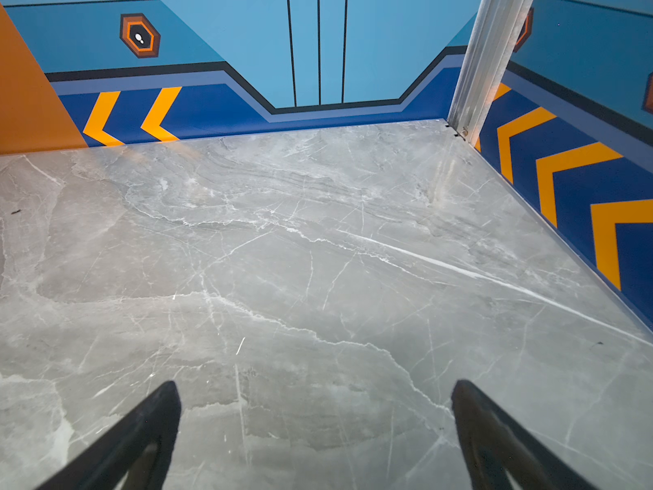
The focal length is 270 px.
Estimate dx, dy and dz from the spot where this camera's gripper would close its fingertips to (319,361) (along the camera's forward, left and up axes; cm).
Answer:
(9.0, 0.1, -2.5)

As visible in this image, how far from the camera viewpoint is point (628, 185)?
261 millimetres

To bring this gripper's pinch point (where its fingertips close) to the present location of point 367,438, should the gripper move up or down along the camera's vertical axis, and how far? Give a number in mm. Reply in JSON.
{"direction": "down", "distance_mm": 54}

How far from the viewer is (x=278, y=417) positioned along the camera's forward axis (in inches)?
6.46

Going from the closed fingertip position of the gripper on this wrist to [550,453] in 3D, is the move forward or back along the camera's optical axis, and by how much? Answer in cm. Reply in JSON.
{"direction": "back", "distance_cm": 2.9}

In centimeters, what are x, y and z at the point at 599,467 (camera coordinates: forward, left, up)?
(15.3, -14.2, -10.9)

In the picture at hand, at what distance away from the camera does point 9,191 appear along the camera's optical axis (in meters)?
0.30

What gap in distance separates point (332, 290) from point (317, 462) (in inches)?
4.09

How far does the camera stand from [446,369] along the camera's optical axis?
0.18 metres

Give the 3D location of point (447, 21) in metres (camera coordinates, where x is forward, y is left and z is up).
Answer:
(0.376, -0.165, 0.288)

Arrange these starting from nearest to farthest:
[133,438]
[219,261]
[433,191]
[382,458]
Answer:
1. [133,438]
2. [382,458]
3. [219,261]
4. [433,191]

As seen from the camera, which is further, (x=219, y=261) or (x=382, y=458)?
(x=219, y=261)

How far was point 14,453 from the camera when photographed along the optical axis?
150mm

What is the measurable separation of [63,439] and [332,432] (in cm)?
15.4

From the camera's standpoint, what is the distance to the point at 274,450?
6.05 inches

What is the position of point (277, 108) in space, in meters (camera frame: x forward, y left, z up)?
(0.415, 0.076, 0.196)

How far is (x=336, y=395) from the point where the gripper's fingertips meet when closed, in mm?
86

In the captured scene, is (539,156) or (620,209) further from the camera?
(539,156)

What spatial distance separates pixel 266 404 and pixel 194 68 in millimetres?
399

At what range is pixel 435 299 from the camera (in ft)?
0.71

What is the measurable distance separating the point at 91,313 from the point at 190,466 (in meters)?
0.14

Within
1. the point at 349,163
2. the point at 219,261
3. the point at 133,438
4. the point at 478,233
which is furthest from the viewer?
the point at 349,163

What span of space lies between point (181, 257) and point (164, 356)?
8.5 centimetres

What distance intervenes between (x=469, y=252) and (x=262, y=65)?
0.35 metres

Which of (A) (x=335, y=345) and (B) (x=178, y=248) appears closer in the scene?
(A) (x=335, y=345)

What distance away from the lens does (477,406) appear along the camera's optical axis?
8.3 cm

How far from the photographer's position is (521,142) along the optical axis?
370mm
